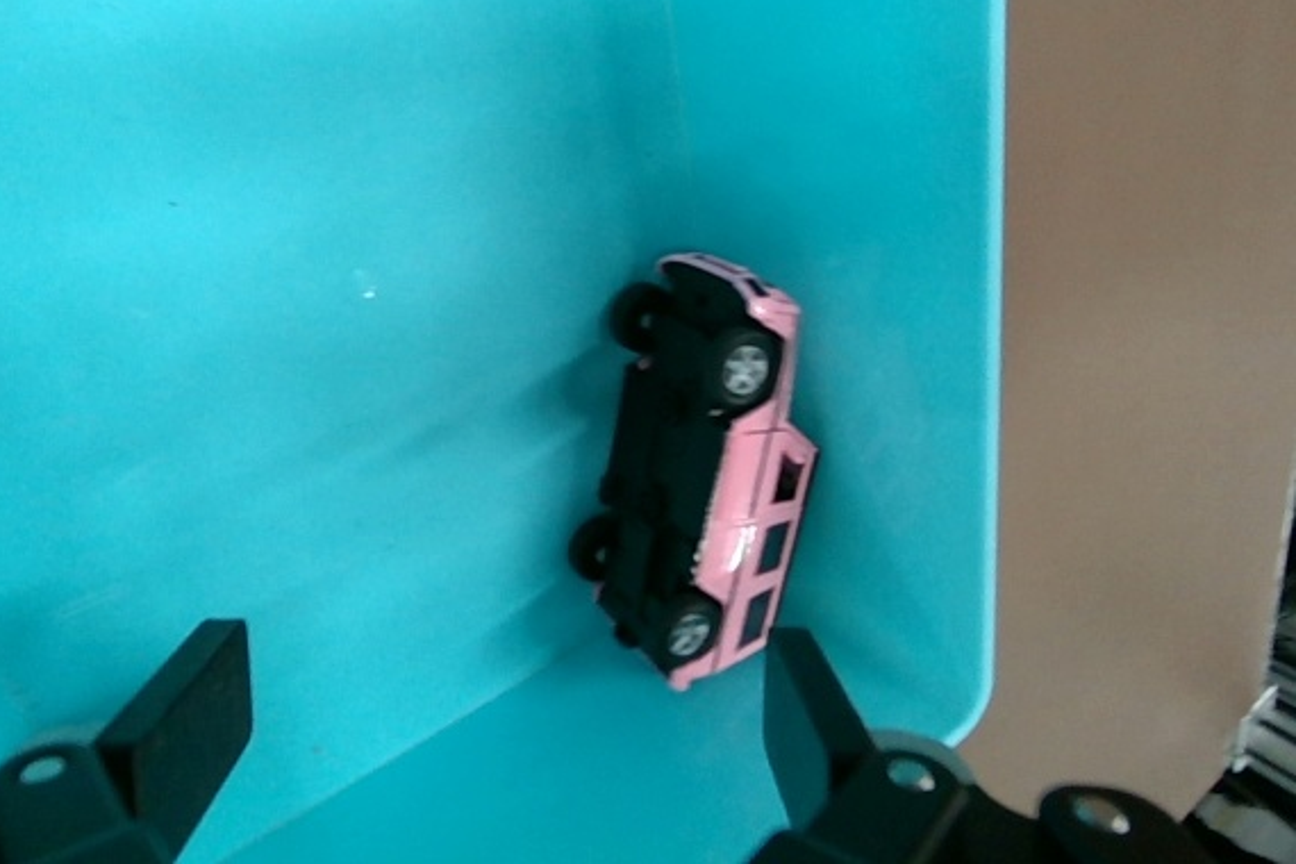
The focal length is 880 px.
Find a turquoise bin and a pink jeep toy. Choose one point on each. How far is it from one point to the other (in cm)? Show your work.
Turquoise bin: at (251, 226), depth ~ 21.0 cm
Pink jeep toy: at (744, 496), depth ~ 25.1 cm
Gap across the image ~ 14.5 cm
Depth gap = 25.1 - 21.0 = 4.1 cm
Distance = sqrt(gap across the image**2 + depth gap**2) = sqrt(14.5**2 + 4.1**2) = 15.1 cm
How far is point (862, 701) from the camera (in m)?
0.27
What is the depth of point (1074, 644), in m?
0.52
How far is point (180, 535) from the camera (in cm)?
22.2
